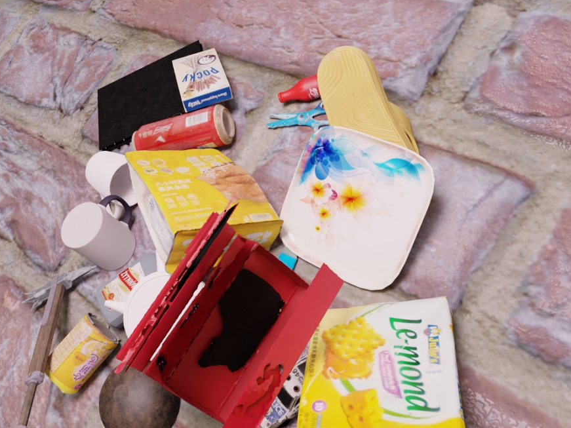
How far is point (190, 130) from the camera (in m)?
0.973
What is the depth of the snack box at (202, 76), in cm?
102.8
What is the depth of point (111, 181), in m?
0.991
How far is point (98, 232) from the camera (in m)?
0.929
